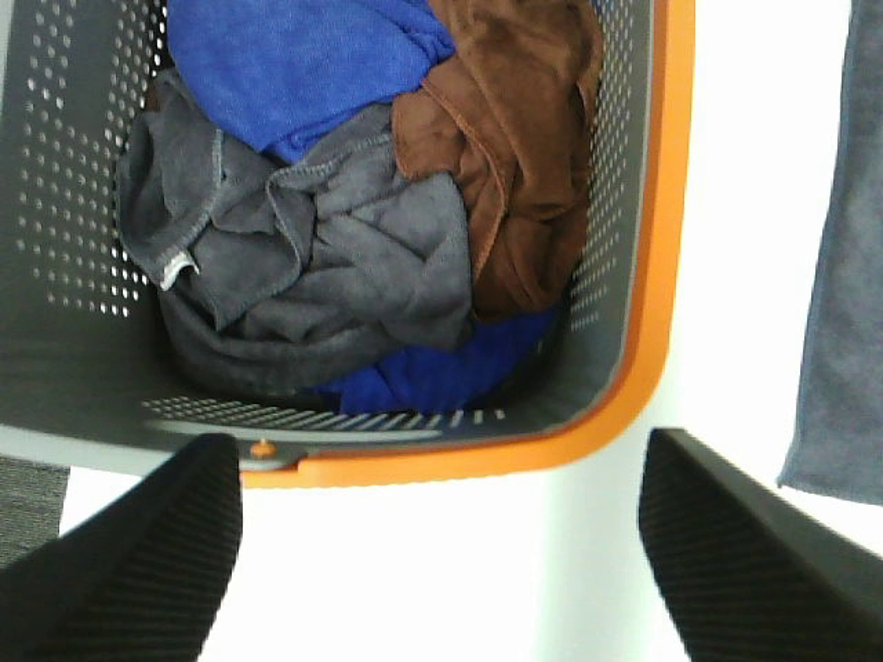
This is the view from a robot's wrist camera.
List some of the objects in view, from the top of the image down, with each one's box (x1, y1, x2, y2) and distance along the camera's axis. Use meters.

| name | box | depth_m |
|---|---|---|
| blue cloth | [168, 0, 454, 163] | 0.367 |
| brown cloth | [393, 0, 602, 320] | 0.337 |
| dark gray cloth | [780, 0, 883, 505] | 0.388 |
| gray laundry basket | [0, 0, 693, 484] | 0.309 |
| dark gray cloth | [117, 70, 472, 396] | 0.355 |
| blue cloth | [316, 309, 557, 415] | 0.355 |

